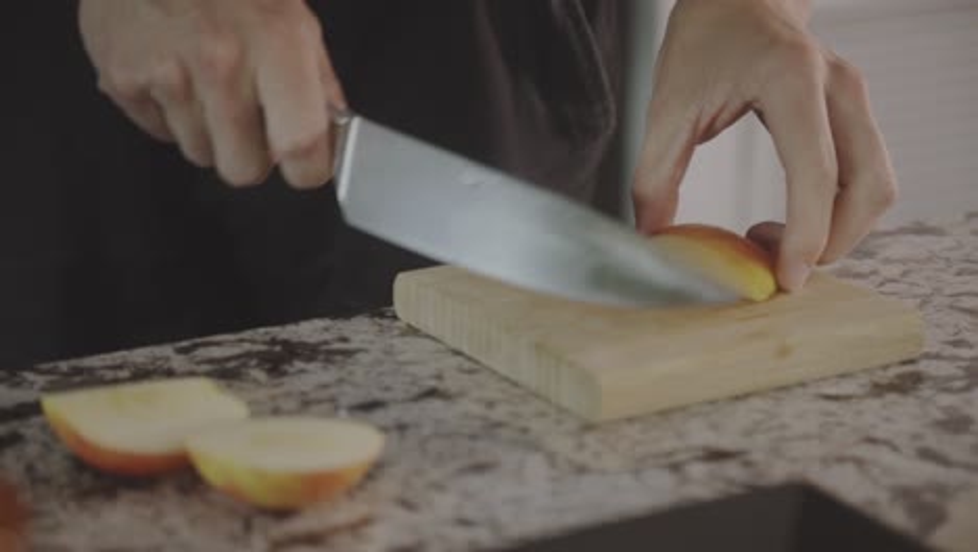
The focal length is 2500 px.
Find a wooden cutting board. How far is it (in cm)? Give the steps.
Position in the image: (659, 341)
Endpoints: (400, 316), (922, 346)
Size in pixels = √((922 - 400)² + (346 - 316)²) = 523 px
Real size ≈ 21.5 cm
Depth = focal length × real size / size in pixels = 2500 × 21.5 / 523 = 102.8 cm
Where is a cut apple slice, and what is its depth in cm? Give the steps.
Position in the image: (138, 421)
Endpoints: (53, 429), (247, 410)
Size in pixels = √((247 - 53)² + (429 - 410)²) = 195 px
Real size ≈ 7.3 cm
Depth = focal length × real size / size in pixels = 2500 × 7.3 / 195 = 93.6 cm
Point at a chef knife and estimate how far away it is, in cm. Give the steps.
Position in the image: (498, 224)
Endpoints: (335, 162), (732, 300)
Size in pixels = √((732 - 335)² + (300 - 162)²) = 420 px
Real size ≈ 17.4 cm
Depth = focal length × real size / size in pixels = 2500 × 17.4 / 420 = 103.6 cm
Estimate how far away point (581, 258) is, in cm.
103.0
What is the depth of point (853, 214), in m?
1.12
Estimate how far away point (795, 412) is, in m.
1.00
